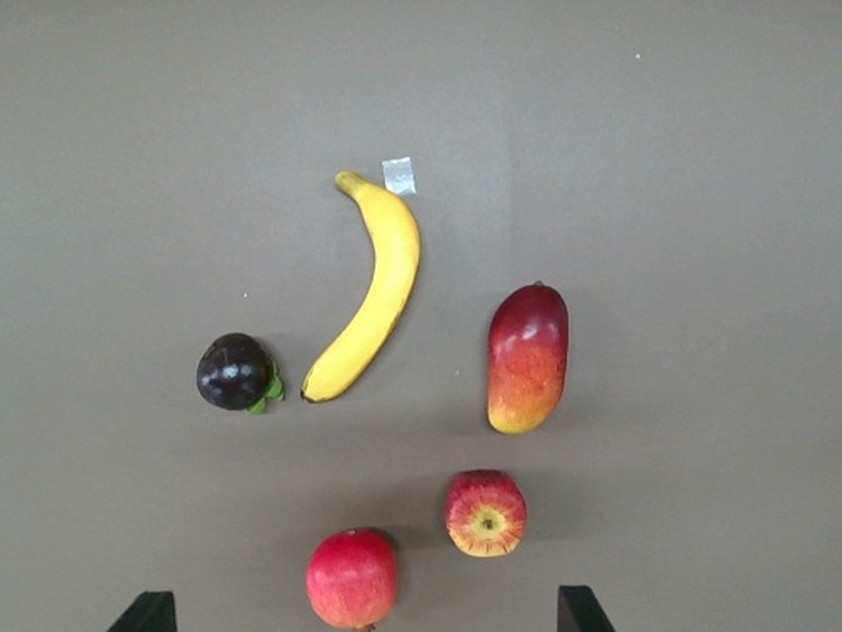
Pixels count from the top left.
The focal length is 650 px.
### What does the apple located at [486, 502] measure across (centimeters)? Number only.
6.3

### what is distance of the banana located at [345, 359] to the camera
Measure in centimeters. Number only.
52.4

